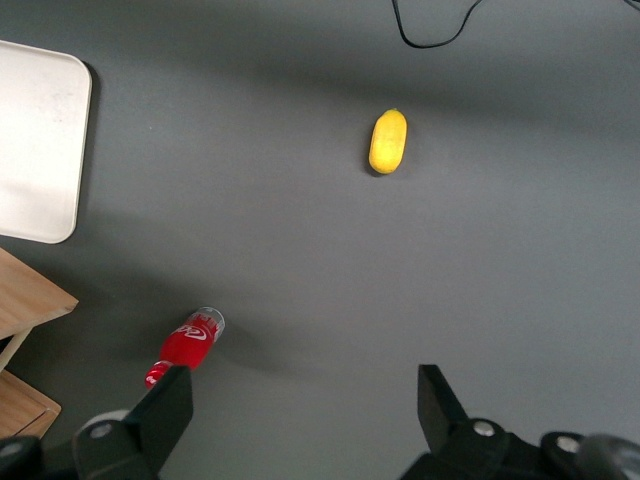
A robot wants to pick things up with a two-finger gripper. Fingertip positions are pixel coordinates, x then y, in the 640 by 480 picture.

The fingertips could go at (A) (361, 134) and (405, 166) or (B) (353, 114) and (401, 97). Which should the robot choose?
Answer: A

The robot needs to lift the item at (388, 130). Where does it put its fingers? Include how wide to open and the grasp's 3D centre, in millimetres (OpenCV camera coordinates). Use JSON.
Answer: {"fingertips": [[363, 138], [407, 146]], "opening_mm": 65, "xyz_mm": [87, -140, 550]}

